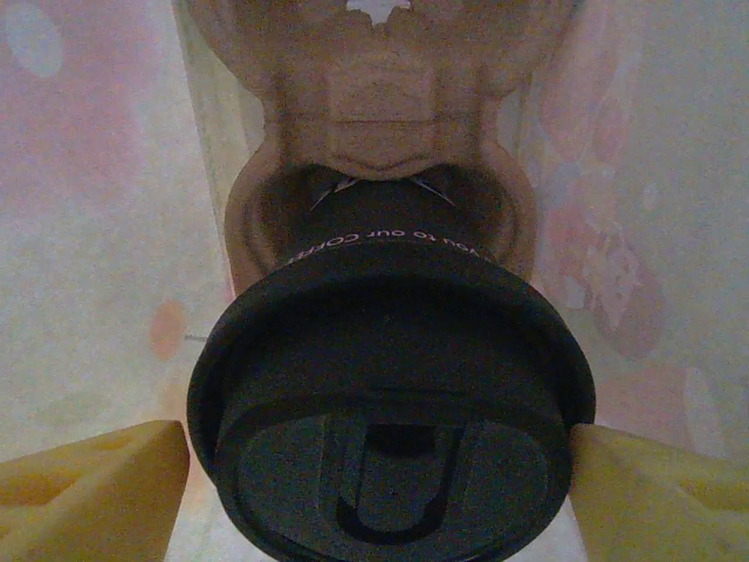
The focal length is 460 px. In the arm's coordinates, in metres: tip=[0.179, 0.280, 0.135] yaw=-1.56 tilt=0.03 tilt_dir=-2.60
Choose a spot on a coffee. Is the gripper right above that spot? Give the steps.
Coffee: pixel (392, 445)
Going straight down, the gripper lands at: (378, 445)
Gap right in the picture: about 0.002 m
Gap up in the picture: about 0.014 m
Picture right, in the arm's axes = (cos(yaw), sin(yaw)) = (cos(-1.56), sin(-1.56)) = (0.011, -1.000)
Picture up, in the arm's axes = (-sin(yaw), cos(yaw)) = (1.000, 0.011)
Move = gap right * picture right + gap up * picture up = 0.002 * (0.011, -1.000) + 0.014 * (1.000, 0.011) = (0.014, -0.002) m
Goal = tip + move = (0.179, 0.280) + (0.014, -0.002) = (0.193, 0.278) m
Distance to move = sqrt(0.014^2 + (-0.002)^2) = 0.014 m
Lined up (within 0.02 m)? 0.014 < 0.02, so yes
